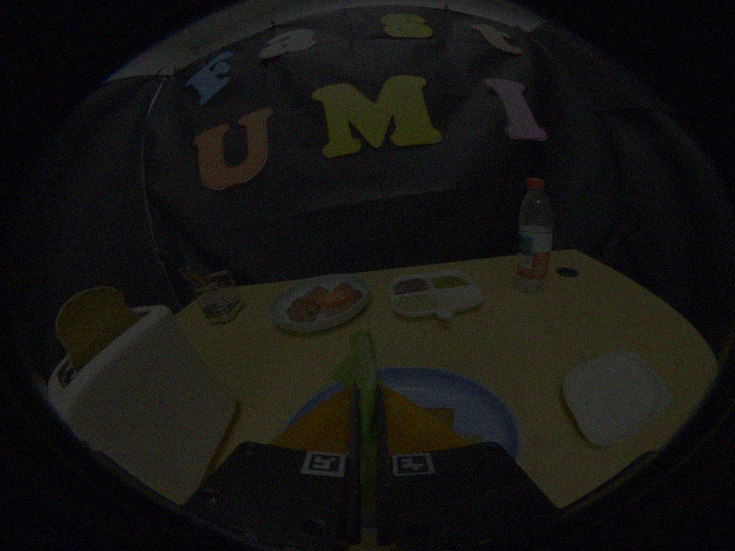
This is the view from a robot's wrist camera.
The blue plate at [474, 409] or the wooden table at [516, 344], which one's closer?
The blue plate
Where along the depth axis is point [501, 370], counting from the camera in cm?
~23.6 centimetres
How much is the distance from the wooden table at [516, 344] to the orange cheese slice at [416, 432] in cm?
~26.1 centimetres
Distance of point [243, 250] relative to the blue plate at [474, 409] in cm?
~82.3 centimetres
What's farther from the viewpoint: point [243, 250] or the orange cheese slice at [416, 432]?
Point [243, 250]
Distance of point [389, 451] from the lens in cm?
~6.9 centimetres
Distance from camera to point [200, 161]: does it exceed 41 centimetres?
Yes
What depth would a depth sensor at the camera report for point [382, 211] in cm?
~70.6 centimetres
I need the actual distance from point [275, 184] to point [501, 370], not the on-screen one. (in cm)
~78.8 centimetres
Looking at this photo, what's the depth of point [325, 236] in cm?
~74.4 centimetres
